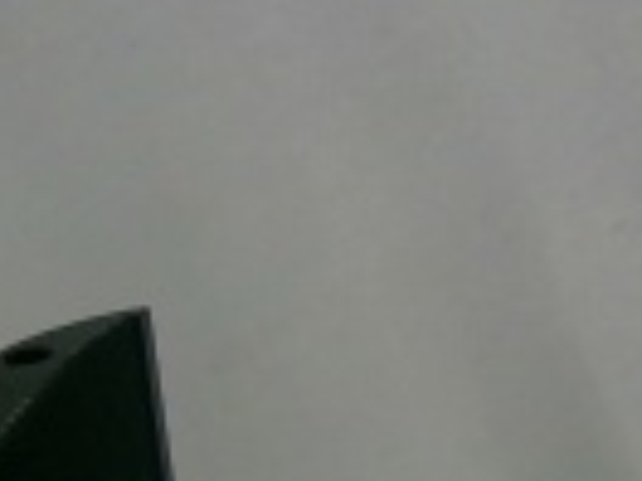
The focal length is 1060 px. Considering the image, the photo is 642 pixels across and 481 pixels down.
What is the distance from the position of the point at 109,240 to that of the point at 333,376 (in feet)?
0.220

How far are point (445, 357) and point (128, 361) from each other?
158mm

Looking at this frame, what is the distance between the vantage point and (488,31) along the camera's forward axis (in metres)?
0.272

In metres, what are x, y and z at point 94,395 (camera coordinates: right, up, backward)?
(-0.018, -0.013, -0.092)

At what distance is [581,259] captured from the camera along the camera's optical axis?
24.9 centimetres

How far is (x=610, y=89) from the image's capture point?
260 mm

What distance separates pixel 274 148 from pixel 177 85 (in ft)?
0.105

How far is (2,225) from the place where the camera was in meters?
0.285

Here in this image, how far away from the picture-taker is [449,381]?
0.812 ft

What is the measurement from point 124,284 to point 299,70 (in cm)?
6.9

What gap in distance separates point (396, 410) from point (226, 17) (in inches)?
4.50

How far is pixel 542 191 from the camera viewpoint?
0.841 ft

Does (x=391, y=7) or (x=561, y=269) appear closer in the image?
(x=561, y=269)

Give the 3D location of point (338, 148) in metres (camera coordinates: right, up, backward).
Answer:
(0.005, 0.023, -0.272)

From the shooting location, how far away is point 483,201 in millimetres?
259

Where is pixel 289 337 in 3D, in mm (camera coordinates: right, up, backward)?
(-7, -23, -260)

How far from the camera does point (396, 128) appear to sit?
27.0 cm

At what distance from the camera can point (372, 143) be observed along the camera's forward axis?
270 mm
